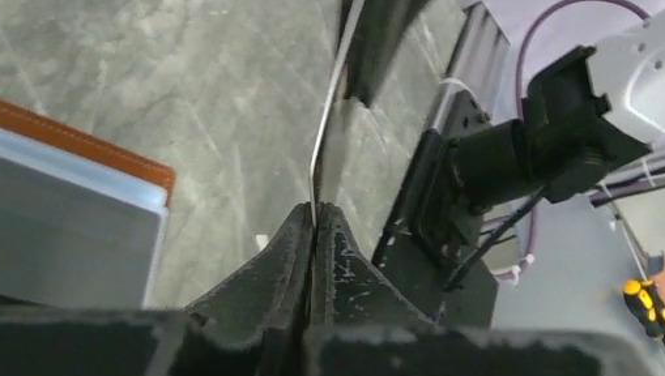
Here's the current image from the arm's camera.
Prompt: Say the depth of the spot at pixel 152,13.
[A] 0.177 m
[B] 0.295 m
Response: [B]

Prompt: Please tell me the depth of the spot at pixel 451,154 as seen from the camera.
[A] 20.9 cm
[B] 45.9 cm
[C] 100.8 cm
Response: [B]

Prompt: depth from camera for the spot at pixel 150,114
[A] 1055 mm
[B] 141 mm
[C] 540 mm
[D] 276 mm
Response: [D]

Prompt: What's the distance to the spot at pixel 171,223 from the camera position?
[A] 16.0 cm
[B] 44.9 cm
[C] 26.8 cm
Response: [C]

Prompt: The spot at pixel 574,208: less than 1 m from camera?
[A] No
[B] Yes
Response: [B]

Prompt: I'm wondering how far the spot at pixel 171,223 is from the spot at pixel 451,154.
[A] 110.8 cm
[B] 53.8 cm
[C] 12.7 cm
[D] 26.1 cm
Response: [D]

